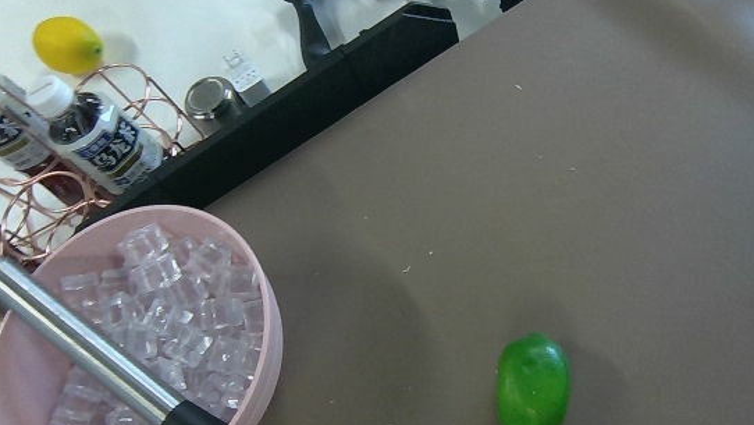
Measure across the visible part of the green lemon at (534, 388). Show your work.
Actual size ≈ 4.6 cm
Opposite edges: (498, 388), (569, 388)
Size in the image = 569 - 498 = 71 px
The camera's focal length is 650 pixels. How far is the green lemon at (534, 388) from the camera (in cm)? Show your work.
Depth = focal length · actual size / size in the image = 650 · 4.6 / 71 = 42.1 cm
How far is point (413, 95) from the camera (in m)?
0.57
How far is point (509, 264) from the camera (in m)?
0.50
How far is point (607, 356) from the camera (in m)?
0.46
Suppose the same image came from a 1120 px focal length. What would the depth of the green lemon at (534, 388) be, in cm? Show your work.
Depth = focal length · actual size / size in the image = 1120 · 4.6 / 71 = 72.6 cm
